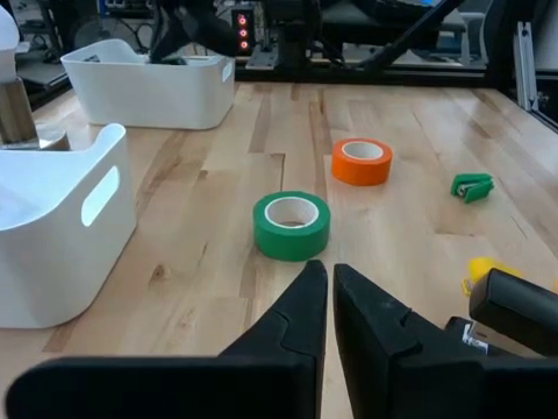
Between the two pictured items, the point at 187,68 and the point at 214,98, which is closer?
the point at 187,68

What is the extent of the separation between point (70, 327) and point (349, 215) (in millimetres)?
227

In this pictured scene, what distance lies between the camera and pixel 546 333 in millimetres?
177

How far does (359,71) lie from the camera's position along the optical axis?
2.187ft

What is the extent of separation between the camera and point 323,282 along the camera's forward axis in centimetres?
9.1

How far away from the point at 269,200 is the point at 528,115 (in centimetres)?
47.2

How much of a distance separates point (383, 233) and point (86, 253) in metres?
0.22

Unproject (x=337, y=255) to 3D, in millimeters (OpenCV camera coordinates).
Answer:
(46, 36, 290)

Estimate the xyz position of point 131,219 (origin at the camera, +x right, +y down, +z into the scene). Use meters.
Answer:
(-0.118, 0.008, 0.306)

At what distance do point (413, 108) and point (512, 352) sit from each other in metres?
0.44

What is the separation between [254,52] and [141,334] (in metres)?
0.62

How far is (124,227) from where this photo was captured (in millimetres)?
293

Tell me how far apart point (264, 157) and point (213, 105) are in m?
0.11

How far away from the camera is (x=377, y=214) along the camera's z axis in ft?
1.11

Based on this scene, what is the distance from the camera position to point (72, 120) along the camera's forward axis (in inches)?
20.35

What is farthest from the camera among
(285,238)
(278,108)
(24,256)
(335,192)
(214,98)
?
(278,108)

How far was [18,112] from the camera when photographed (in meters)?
0.40

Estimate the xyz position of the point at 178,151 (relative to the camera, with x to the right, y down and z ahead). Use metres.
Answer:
(-0.115, -0.066, 0.439)

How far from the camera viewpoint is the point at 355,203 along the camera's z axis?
1.156 ft

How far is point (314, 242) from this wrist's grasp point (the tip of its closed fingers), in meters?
0.17

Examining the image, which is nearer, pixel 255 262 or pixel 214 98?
pixel 255 262

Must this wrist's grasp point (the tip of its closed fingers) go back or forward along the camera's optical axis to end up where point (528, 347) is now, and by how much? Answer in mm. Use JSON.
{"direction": "forward", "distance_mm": 77}

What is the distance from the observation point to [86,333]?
9.11 inches

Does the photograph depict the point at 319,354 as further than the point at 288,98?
No

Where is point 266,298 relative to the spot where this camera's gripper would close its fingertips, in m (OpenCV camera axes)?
(-0.023, 0.040, 0.146)

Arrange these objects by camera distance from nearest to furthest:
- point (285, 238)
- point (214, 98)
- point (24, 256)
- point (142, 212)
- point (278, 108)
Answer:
1. point (24, 256)
2. point (285, 238)
3. point (142, 212)
4. point (214, 98)
5. point (278, 108)

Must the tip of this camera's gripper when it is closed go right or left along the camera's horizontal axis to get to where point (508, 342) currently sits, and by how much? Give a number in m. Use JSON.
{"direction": "right", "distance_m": 0.115}
